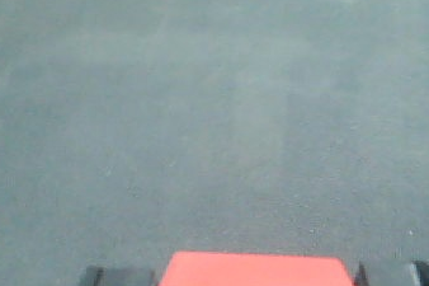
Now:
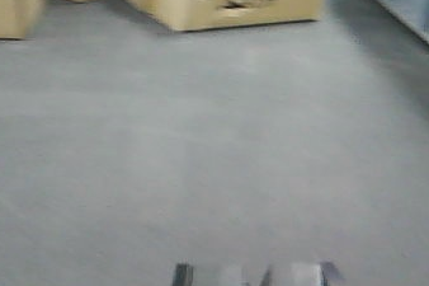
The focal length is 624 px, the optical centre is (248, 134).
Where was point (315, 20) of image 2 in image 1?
out of view
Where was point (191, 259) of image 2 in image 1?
[294, 230]
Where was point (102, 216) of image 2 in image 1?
[213, 181]
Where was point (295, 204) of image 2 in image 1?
[391, 168]
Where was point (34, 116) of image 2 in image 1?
[145, 65]
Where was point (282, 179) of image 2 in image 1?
[379, 139]
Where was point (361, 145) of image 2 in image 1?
out of view
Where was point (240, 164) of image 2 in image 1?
[338, 121]
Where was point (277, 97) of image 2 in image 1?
[375, 35]
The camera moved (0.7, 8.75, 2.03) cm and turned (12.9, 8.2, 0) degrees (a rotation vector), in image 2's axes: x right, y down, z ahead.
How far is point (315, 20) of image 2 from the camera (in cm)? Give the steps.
Same point in image 1: out of view, so can't triangulate
Depth by eye ≈ 97.6 cm
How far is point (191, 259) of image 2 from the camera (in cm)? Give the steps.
Same point in image 1: (294, 230)
Lens distortion: small
Corrected for the turn = (294, 230) rotated by (-12.9, -8.2, 0) degrees = (204, 382)
Shift in y = 382 - 259 = 123 px
Pixels from centre = 382 - 134 = 248 px
Depth = (focal length × move down - pixels from centre × move ahead) / shift = (624 × 8.75 - 248 × 2.03) / 123 = (5460 - 503.44) / 123 = 4956.56 / 123 = 40.3 cm
